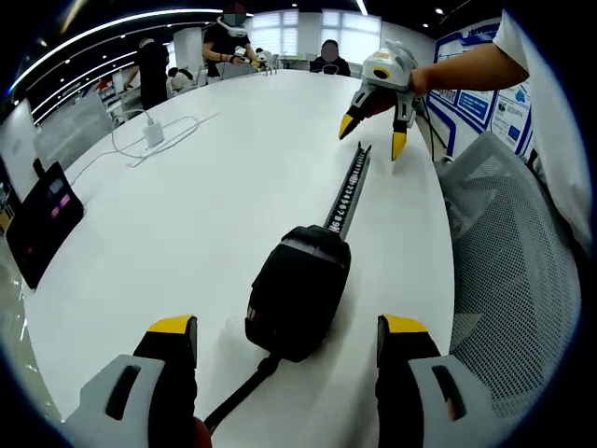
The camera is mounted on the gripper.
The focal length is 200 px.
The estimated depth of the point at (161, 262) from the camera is 7.0 inches.
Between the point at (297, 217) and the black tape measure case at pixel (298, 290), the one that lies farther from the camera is the point at (297, 217).
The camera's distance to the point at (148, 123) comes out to 12.2 inches.
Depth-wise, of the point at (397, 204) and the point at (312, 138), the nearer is the point at (397, 204).
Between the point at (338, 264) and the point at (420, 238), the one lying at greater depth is the point at (420, 238).
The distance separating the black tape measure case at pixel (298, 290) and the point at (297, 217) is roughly 5.7 inches.
